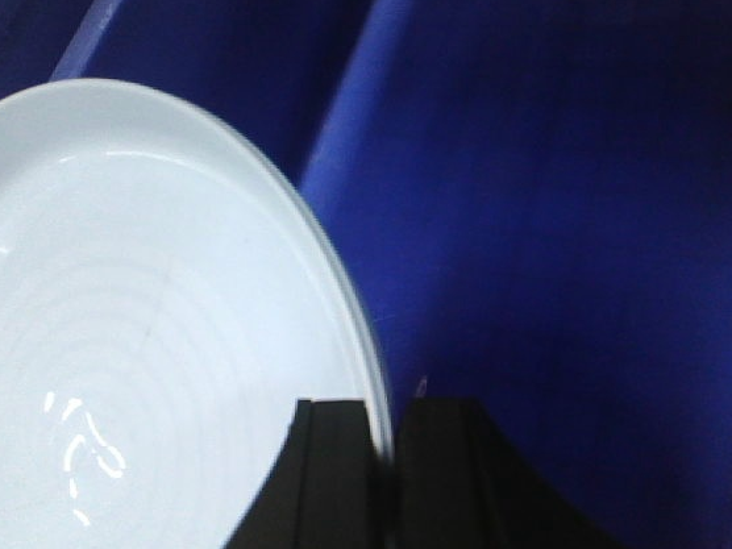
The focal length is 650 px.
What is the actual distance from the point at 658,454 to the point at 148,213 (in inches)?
10.64

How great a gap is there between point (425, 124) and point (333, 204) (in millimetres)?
81

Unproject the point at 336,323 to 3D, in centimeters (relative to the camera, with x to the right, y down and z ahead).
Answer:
(-0.6, 1.0, 13.0)

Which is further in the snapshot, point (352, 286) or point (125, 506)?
point (125, 506)

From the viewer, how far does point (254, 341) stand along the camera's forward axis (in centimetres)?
13.8

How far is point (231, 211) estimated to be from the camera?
143 mm

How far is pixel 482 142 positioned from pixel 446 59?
7.5 cm

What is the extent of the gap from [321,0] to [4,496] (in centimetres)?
36.9

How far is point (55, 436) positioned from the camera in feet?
0.53

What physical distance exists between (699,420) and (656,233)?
10.1 centimetres

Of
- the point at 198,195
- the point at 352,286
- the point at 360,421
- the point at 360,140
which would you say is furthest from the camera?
the point at 360,140

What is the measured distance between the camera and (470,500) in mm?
86

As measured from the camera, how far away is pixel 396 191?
16.38 inches

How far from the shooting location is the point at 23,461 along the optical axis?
0.541 feet

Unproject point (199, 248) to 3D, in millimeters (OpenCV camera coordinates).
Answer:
(-37, -6, 145)

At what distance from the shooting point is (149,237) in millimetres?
150

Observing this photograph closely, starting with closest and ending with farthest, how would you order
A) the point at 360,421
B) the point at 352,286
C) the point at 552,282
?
the point at 360,421
the point at 352,286
the point at 552,282

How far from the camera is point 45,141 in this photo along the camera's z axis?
16.1 cm

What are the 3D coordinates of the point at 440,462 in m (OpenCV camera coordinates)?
(0.011, 0.027, 0.094)

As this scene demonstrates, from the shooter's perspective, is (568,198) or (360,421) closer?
(360,421)

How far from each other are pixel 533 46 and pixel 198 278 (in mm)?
352

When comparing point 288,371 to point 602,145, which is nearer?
point 288,371

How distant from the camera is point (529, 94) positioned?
0.41m
